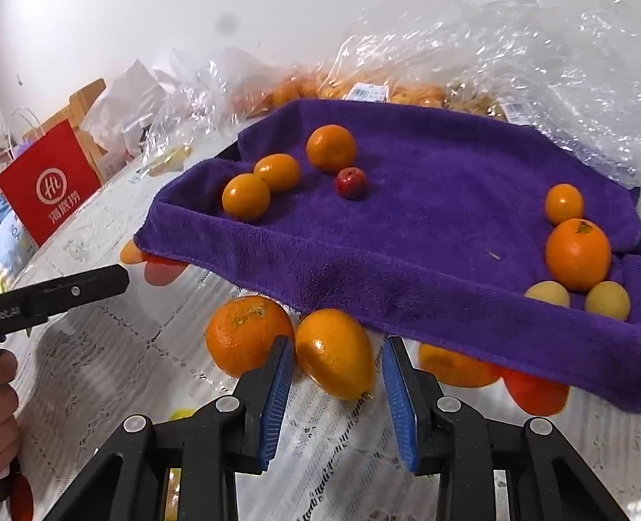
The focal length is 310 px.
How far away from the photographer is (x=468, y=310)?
122mm

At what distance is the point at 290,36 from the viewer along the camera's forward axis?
0.43 metres

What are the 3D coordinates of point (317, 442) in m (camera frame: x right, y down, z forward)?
(-0.002, 0.078, 0.120)

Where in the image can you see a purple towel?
(434, 234)

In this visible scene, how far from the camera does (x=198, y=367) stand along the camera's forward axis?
0.15m

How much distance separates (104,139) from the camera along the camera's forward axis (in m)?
0.52

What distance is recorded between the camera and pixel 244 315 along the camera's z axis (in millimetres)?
136

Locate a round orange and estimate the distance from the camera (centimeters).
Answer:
(246, 334), 13.1 centimeters

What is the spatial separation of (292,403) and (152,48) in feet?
2.64

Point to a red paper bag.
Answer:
(50, 186)

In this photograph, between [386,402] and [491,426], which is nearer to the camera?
[491,426]

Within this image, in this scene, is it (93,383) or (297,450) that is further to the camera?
(93,383)

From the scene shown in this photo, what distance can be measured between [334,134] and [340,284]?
0.14 metres

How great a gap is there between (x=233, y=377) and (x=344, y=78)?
1.245ft

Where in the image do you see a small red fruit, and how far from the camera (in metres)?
(350, 183), 0.216 metres

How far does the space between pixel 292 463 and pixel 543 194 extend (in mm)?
250

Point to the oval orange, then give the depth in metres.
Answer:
(334, 352), 0.111 metres

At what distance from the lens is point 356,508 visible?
0.10 metres

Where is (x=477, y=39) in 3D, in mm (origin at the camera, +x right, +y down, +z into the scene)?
(183, -268, 271)

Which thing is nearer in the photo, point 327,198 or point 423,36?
point 327,198

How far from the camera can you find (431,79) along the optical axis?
31.9 centimetres

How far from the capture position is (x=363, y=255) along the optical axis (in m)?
0.14
